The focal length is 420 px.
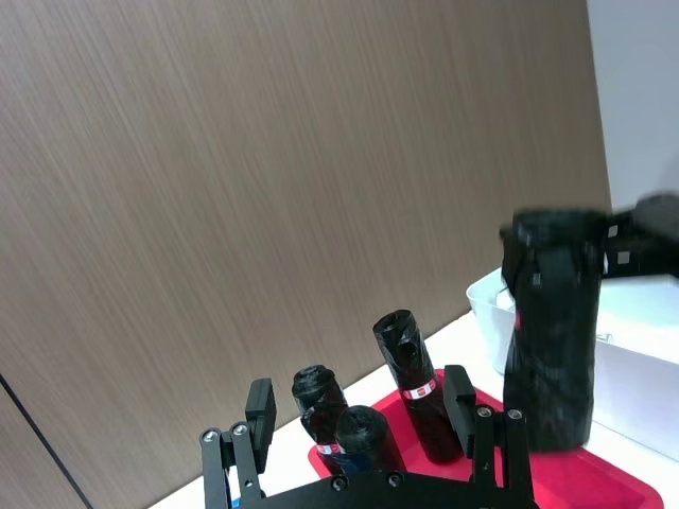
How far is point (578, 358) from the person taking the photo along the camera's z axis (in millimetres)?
243

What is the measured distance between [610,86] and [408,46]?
16.63 inches

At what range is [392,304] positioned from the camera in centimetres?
64.0

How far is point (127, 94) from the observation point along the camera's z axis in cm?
45.2

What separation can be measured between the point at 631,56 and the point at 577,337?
0.70 meters

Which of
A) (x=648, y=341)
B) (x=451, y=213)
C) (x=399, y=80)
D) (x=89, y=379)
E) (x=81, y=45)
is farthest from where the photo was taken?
(x=451, y=213)

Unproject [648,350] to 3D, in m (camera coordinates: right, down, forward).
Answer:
(0.371, 0.122, 0.500)

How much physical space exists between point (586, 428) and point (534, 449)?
0.04 metres

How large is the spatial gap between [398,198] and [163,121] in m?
0.33

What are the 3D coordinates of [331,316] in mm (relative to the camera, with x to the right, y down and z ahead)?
(-14, 96, 596)

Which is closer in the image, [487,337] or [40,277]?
[40,277]

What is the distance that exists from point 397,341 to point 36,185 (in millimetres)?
399

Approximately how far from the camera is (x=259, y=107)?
1.693 ft

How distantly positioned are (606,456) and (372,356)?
0.32 meters

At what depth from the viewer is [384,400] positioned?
450 millimetres

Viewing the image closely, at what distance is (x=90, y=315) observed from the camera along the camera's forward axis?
0.46 meters

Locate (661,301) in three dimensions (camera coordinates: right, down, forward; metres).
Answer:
(0.392, 0.064, 0.507)

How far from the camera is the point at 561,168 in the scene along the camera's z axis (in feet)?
2.52

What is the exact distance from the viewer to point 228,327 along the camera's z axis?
53.1 cm

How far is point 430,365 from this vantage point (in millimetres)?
420

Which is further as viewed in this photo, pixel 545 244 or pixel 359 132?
pixel 359 132

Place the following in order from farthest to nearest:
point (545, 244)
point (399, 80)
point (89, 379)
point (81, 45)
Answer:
1. point (399, 80)
2. point (89, 379)
3. point (81, 45)
4. point (545, 244)
